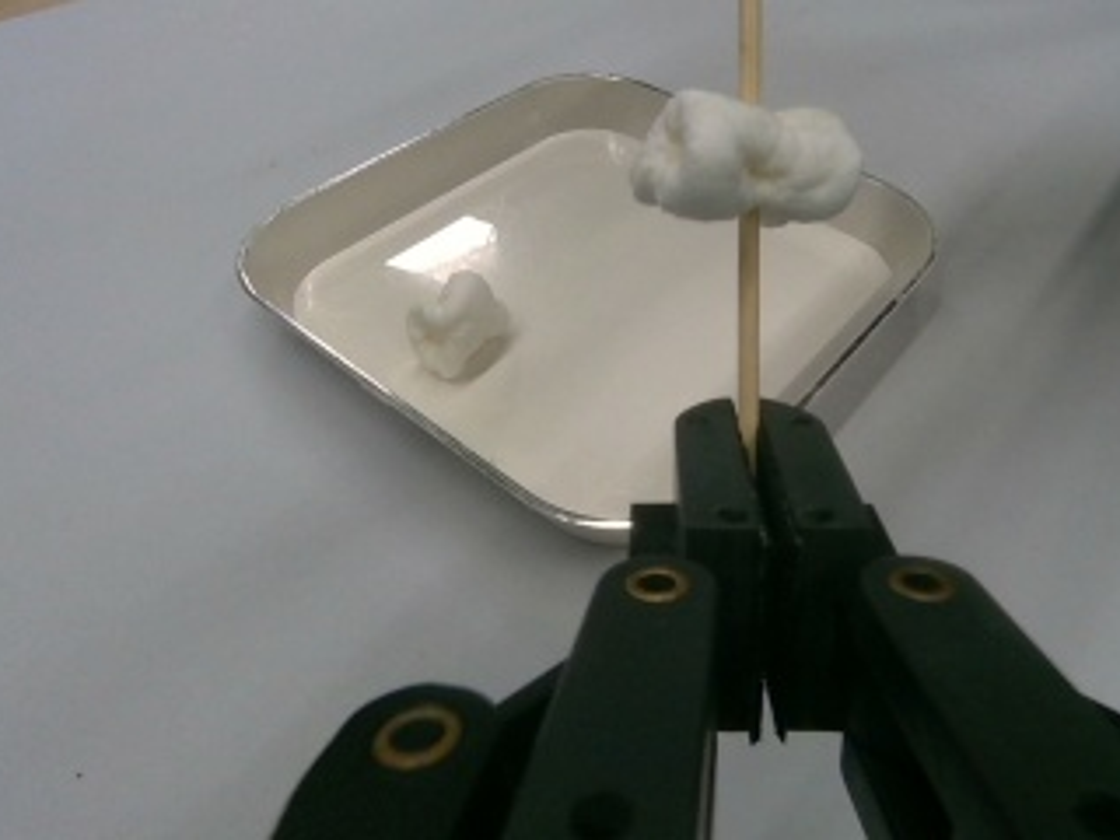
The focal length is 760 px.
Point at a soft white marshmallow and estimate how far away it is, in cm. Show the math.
Position in the image: (736, 159)
Edge pixels: (738, 215), (756, 108)
Span in pixels = √((756 - 738)² + (215 - 108)²) = 109 px
True span ≈ 1.4 cm
Distance from the camera = focal length · true span / span in pixels = 760 · 1.4 / 109 = 9.8 cm
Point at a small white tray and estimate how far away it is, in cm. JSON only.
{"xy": [607, 271], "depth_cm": 22.2}
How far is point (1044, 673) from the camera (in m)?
0.058
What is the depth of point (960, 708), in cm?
5.5
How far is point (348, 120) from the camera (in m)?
0.278
